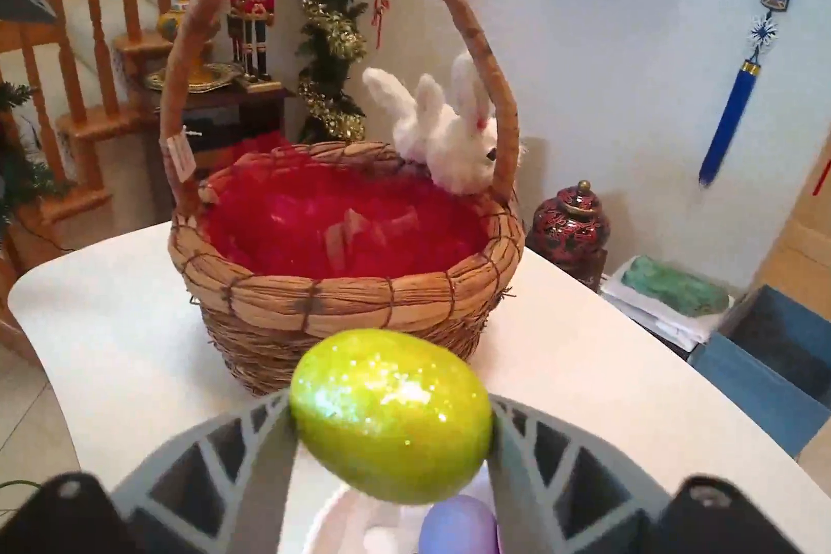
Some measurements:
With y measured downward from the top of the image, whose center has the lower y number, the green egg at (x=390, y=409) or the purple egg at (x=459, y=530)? the green egg
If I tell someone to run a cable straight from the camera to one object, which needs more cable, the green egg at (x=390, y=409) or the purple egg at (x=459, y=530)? the purple egg
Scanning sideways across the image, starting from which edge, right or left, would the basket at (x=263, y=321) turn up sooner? left
